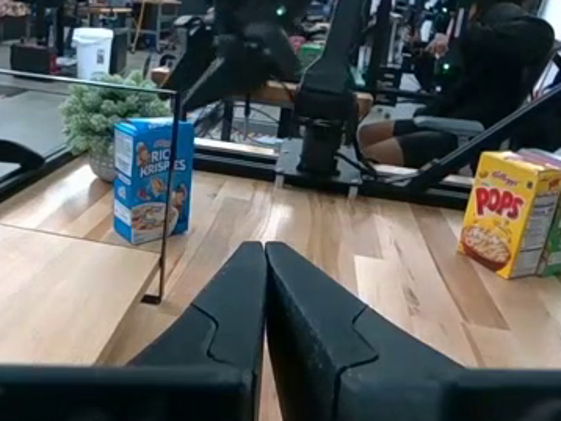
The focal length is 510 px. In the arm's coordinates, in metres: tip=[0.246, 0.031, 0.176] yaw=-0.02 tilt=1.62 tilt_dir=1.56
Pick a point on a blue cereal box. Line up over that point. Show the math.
Blue cereal box: at (141, 135)
Where the gripper would land: below the picture
Gap right in the picture ≈ -0.088 m
Gap up in the picture ≈ 0.396 m
Picture right, in the arm's axes = (cos(yaw), sin(yaw)) = (cos(-0.02), sin(-0.02)) = (1.000, -0.020)
Picture up, in the arm's axes = (-sin(yaw), cos(yaw)) = (0.020, 1.000)
Move = gap right × picture right + gap up × picture up = -0.088 × (1.000, -0.020) + 0.396 × (0.020, 1.000) = (-0.080, 0.398) m
Goal = tip + move = (0.246, 0.031) + (-0.080, 0.398) = (0.166, 0.429) m
Distance to move = √((-0.080)² + 0.398²) = 0.406 m
Lined up before the move (within 0.02 m)? 0.406 ≥ 0.02, so no
